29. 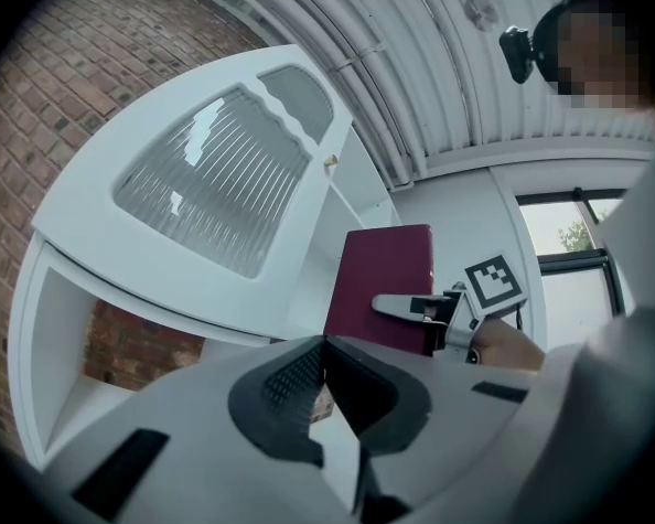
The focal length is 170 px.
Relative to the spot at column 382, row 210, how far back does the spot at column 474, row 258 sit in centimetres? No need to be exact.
16
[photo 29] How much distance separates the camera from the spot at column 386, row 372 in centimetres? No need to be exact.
6
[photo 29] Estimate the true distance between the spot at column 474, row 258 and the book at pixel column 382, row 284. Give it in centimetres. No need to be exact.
109
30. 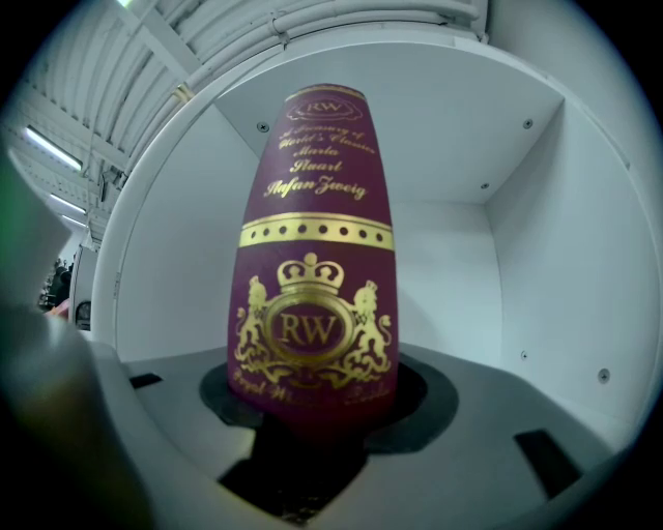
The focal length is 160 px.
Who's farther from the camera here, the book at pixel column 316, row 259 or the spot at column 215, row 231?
spot at column 215, row 231
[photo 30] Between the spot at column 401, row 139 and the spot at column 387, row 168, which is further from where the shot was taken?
spot at column 387, row 168
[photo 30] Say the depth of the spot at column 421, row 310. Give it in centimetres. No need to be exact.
21
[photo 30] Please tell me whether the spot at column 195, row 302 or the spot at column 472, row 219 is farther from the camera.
spot at column 472, row 219
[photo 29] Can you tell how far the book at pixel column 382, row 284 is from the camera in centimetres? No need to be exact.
24
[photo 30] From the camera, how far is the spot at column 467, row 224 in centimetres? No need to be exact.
22
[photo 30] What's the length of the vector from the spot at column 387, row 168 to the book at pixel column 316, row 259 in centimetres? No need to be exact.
21
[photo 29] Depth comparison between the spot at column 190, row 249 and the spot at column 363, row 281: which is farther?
spot at column 363, row 281
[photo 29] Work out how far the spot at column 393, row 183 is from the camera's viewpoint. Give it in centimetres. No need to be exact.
131
